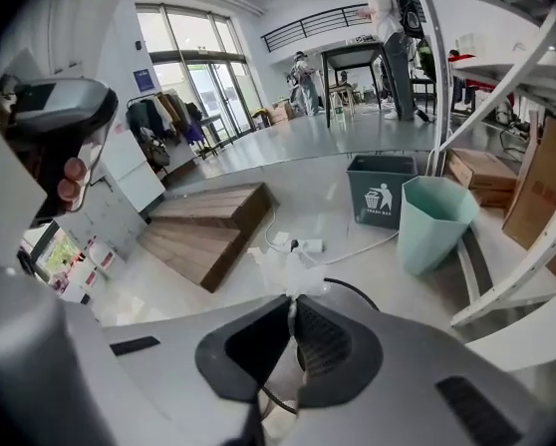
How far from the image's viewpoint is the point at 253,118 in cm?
440.7

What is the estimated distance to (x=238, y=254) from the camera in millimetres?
815

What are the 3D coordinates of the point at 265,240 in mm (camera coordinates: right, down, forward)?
(-69, 99, 832)

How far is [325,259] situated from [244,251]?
1.440 feet

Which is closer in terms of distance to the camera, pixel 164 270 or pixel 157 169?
pixel 164 270

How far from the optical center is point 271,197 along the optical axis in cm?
102.6

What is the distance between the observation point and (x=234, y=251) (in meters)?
0.80

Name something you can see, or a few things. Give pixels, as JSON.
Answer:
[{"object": "scrap", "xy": [279, 267]}]

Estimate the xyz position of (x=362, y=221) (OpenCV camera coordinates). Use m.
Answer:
(0.398, -0.009, 0.648)

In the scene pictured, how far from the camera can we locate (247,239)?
879 mm

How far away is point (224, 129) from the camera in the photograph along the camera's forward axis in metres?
3.39

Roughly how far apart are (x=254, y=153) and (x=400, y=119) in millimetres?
1375

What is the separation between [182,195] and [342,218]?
66.59 inches

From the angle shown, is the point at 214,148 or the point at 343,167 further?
the point at 214,148

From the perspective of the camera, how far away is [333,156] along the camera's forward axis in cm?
66.1

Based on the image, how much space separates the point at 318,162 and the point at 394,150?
36.5 cm

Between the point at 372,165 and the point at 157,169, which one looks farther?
the point at 157,169

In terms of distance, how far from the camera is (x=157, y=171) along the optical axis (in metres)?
1.95
